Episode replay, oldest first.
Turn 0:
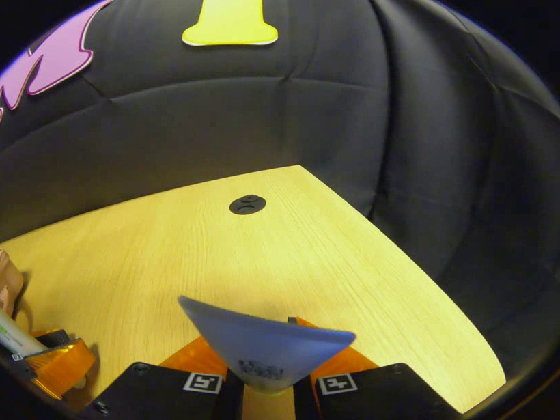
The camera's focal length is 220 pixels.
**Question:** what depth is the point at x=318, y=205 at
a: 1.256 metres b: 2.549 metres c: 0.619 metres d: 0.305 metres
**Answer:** d

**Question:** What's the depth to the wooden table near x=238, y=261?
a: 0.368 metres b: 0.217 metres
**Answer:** b

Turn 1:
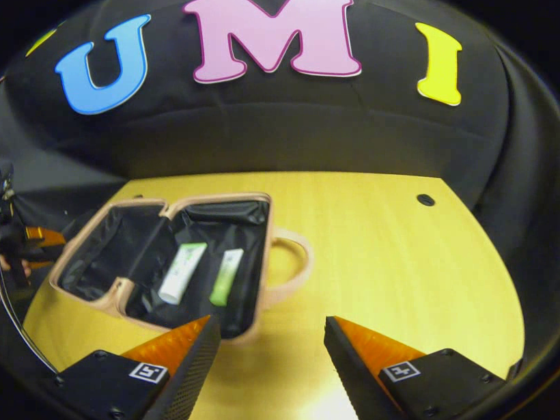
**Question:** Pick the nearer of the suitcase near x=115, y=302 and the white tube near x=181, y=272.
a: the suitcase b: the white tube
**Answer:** a

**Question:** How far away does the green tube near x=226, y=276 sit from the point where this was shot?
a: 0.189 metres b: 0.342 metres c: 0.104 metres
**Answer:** b

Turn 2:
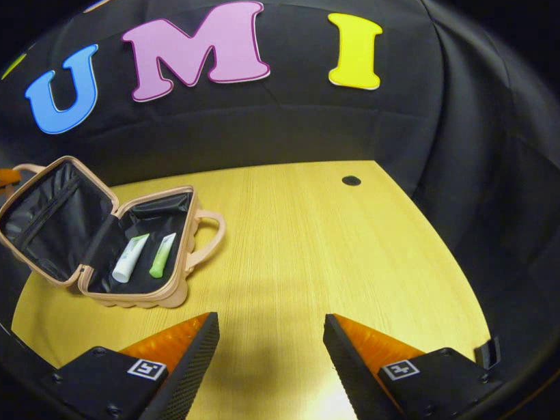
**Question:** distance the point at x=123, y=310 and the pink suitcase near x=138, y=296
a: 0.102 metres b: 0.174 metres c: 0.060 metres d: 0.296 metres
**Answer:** a

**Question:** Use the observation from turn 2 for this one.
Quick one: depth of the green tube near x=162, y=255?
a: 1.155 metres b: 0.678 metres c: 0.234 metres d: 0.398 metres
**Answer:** d

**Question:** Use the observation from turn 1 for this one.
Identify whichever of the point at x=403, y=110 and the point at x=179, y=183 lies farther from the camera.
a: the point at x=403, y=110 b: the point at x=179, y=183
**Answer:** b

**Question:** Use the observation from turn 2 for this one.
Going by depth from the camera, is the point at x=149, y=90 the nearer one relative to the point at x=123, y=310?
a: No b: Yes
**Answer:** a

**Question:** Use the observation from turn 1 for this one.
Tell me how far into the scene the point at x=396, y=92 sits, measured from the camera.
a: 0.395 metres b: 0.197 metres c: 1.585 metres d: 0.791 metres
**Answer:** a

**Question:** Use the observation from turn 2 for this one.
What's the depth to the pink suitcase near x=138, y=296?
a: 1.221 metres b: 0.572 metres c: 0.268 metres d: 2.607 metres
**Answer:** c

